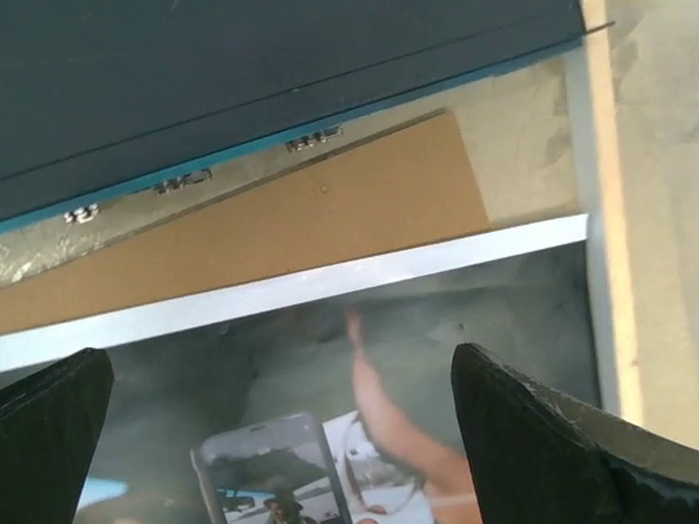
I'd like the distance from the camera to the surface at (683, 41). (Unit: inches) Just the number.
14.4
What is the Euclidean distance between the surface at (22, 171) and the surface at (616, 132)? (Unit: inches) Just the number.
12.1
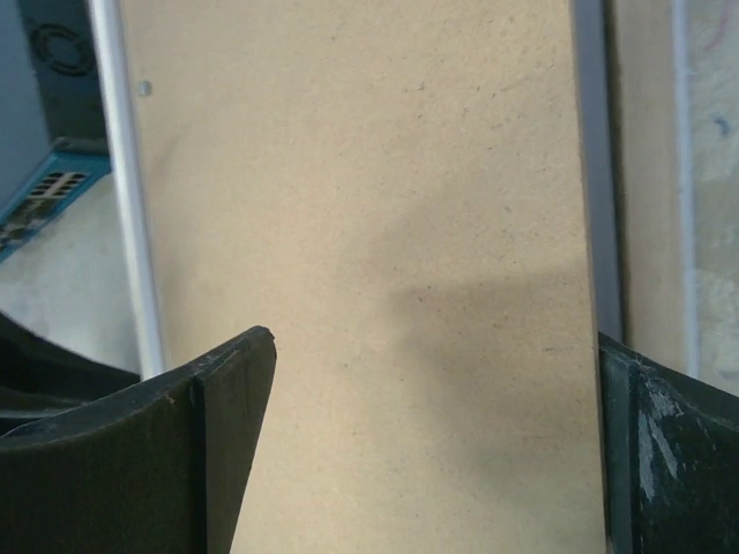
I'd like the distance from the camera to the surface at (42, 473). (Unit: inches) Just the number.
2.5
What is the Euclidean distance between the surface at (696, 94) and the surface at (164, 141)? (Unit: inches) Just the number.
11.0
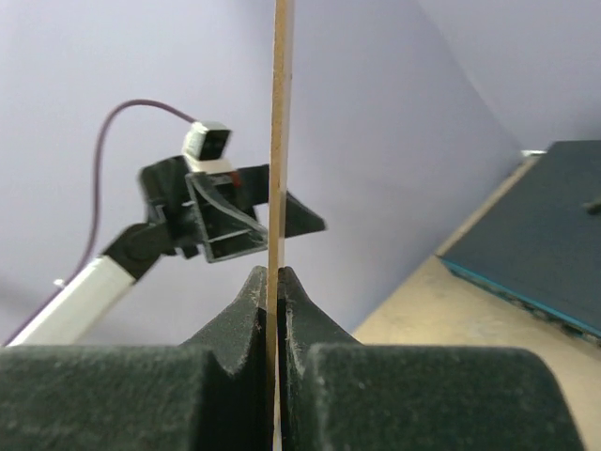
I'd like the distance from the camera to the surface at (310, 148). (Unit: inches) Just the number.
30.8
What is the Euclidean distance between the surface at (310, 148) and the surface at (97, 158)? (Unit: inches) Just the number.
15.2
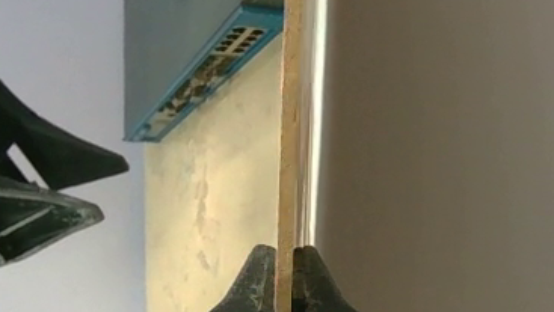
I'd like the distance from the camera to the surface at (500, 121). (Unit: inches) Just the number.
10.4
What is the Euclidean distance between the surface at (12, 199) and the surface at (260, 293)? (Unit: inches) Just the number.
15.2
